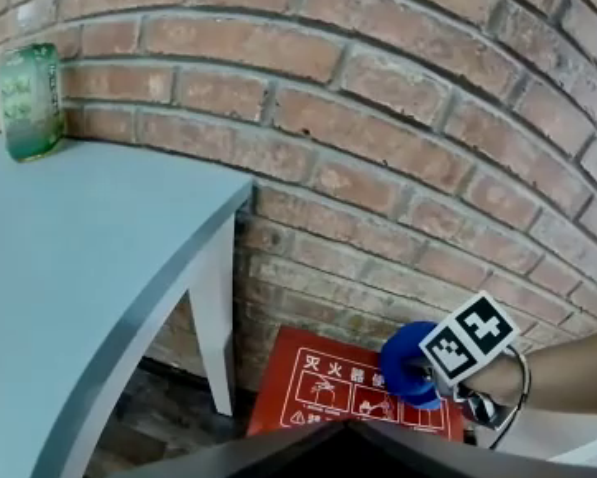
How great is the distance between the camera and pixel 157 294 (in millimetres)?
172

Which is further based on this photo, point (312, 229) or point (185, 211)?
point (312, 229)

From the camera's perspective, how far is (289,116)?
286 millimetres

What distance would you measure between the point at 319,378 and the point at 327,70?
0.399 metres

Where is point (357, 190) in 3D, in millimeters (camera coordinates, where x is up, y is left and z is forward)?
(62, -71, 310)

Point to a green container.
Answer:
[30, 99]

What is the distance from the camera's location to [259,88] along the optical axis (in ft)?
0.908

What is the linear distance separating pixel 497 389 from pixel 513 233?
0.219 metres

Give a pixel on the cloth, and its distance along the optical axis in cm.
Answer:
(408, 363), 31.7 cm

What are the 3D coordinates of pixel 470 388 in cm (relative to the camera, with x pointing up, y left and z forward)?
(-16.8, -19.8, 20.9)

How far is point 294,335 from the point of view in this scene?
0.391m

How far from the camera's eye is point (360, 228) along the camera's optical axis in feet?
1.095

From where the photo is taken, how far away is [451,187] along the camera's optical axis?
27.4 cm

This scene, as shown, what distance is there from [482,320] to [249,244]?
332 millimetres

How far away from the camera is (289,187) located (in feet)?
1.085

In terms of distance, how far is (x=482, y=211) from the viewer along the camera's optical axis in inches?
10.85

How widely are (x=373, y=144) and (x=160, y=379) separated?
93.6 cm

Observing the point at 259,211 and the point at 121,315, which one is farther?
the point at 259,211

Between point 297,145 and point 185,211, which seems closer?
point 185,211
